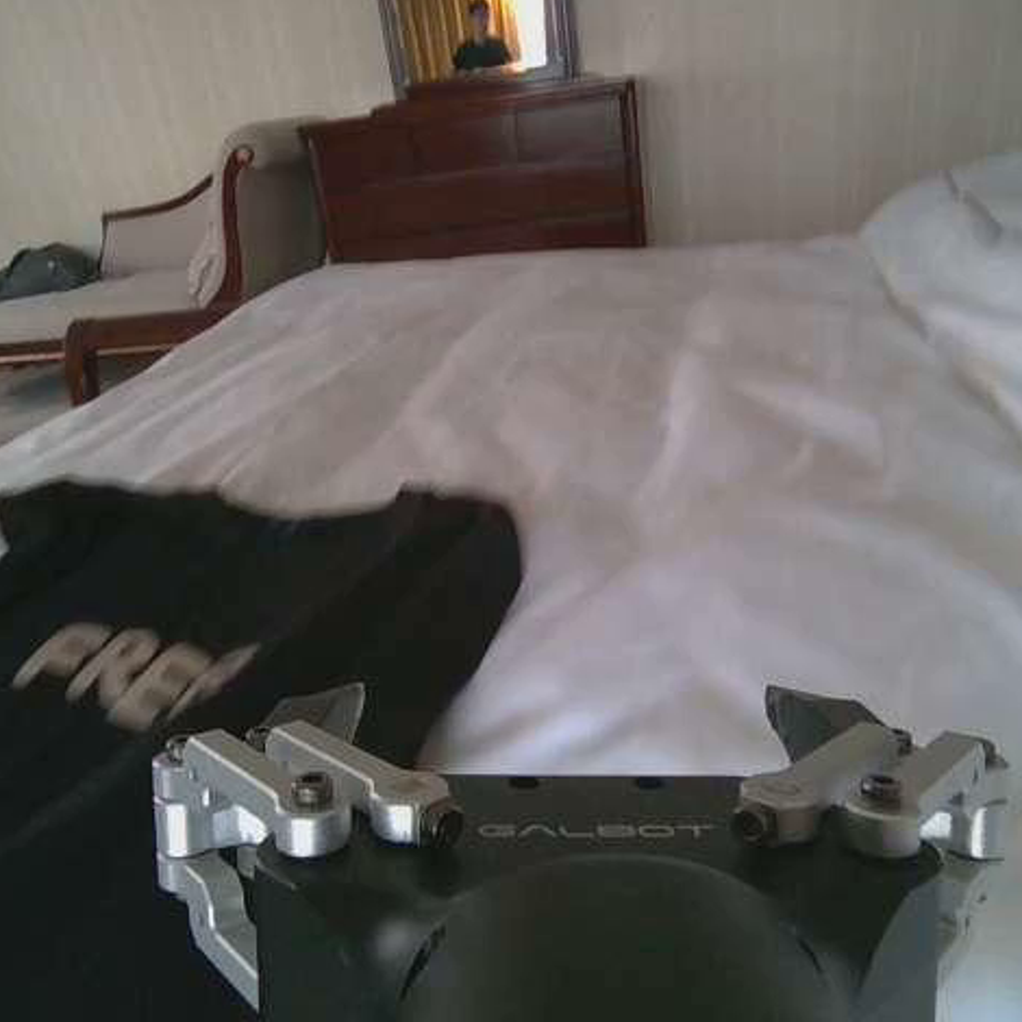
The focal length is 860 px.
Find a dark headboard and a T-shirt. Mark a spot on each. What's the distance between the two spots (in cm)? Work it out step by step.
Dark headboard: at (527, 168), depth ≈ 278.9 cm
T-shirt: at (475, 55), depth ≈ 305.6 cm
Gap in the image plane ≈ 55.2 cm
Depth gap = 305.6 - 278.9 = 26.7 cm
Straight-line distance = √(gap in the image plane² + depth gap²) = √(55.2² + 26.7²) = 61.3 cm
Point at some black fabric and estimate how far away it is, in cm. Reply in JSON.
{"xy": [40, 270], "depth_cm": 343.2}
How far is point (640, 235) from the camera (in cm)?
282.2
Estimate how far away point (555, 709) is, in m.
0.434
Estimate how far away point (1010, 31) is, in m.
2.737
